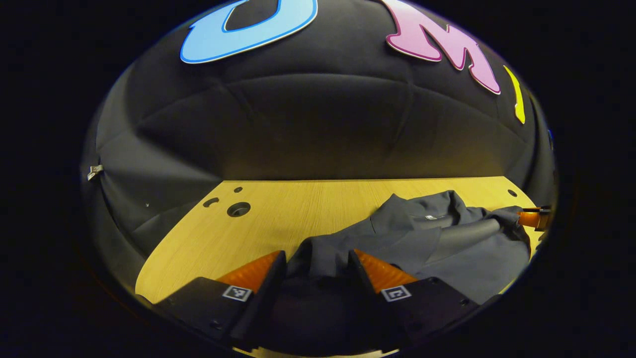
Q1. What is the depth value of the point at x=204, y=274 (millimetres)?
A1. 145

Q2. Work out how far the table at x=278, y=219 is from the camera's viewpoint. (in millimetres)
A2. 268

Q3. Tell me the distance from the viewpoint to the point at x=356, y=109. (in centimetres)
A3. 24.6

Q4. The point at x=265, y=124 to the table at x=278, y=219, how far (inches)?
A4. 7.9

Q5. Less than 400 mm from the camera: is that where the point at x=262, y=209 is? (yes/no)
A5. Yes.

